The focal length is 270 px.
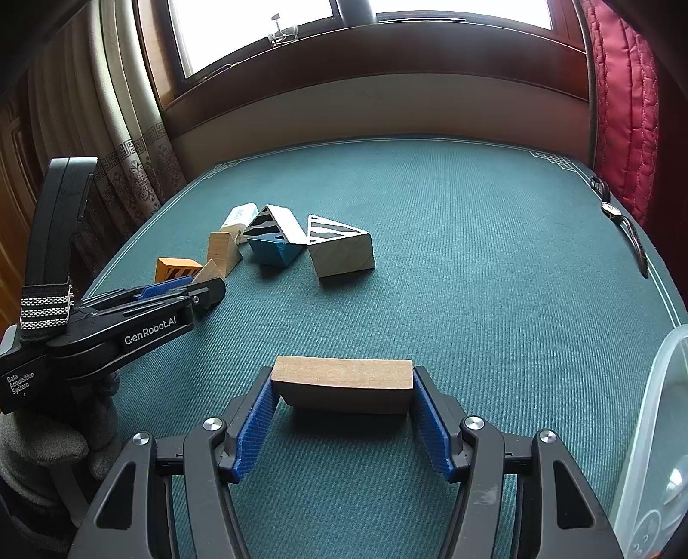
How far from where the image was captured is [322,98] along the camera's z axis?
402 mm

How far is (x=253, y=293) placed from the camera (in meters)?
0.188

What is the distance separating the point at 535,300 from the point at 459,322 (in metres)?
0.057

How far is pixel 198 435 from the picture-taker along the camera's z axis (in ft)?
0.210

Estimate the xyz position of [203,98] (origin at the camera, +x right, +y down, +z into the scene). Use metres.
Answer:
(-0.356, -0.506, 0.437)

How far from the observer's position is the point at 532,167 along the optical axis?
0.851ft

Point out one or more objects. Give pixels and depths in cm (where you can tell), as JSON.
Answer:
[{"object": "wristwatch", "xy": [611, 209]}, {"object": "long wooden block", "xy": [344, 380], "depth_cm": 10.0}, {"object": "clear plastic bin", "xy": [653, 451]}]

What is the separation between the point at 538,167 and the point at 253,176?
0.431 meters

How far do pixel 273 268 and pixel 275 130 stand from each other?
1.494ft

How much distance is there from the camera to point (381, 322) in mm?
151

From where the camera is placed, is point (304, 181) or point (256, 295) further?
point (304, 181)

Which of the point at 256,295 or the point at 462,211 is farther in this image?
the point at 462,211

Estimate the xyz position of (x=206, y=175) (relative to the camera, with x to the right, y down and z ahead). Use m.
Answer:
(-0.306, -0.277, 0.471)

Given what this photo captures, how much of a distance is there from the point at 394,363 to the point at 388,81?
0.488 metres

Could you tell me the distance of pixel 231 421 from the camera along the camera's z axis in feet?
0.246

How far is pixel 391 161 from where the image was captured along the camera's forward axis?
12.11 inches

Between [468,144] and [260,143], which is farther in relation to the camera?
[260,143]

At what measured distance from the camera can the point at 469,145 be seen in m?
0.324
